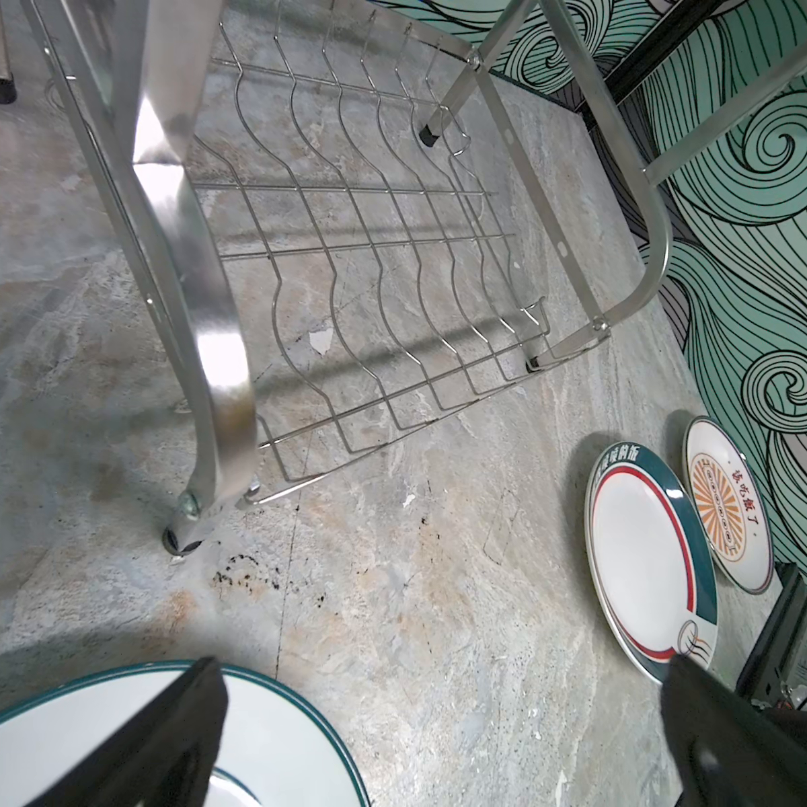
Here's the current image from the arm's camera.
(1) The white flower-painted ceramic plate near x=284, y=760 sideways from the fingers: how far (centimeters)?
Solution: 7.0 centimeters left.
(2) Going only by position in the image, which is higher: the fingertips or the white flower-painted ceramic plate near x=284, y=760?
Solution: The fingertips.
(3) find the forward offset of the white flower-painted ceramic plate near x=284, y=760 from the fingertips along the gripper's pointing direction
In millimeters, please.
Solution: 57 millimeters.
